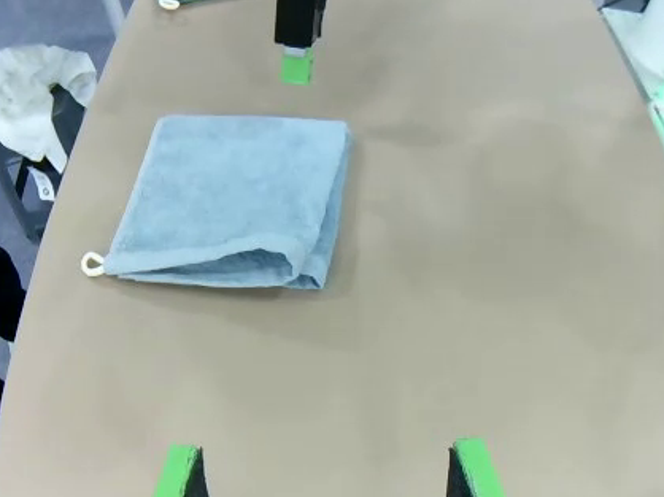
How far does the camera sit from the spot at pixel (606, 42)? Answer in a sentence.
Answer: In camera coordinates, the spot at pixel (606, 42) has a depth of 617 millimeters.
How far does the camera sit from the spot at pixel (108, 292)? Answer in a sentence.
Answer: In camera coordinates, the spot at pixel (108, 292) has a depth of 447 millimeters.
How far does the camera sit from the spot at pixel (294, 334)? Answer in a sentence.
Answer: In camera coordinates, the spot at pixel (294, 334) has a depth of 421 millimeters.
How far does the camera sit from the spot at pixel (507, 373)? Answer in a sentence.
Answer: In camera coordinates, the spot at pixel (507, 373) has a depth of 398 millimeters.
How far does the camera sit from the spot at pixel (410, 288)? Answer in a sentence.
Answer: In camera coordinates, the spot at pixel (410, 288) has a depth of 439 millimeters.
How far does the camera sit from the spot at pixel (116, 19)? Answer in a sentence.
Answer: In camera coordinates, the spot at pixel (116, 19) has a depth of 1194 millimeters.
